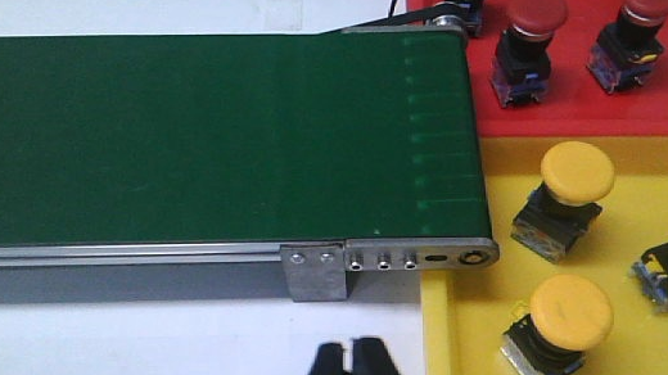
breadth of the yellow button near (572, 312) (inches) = 1.4
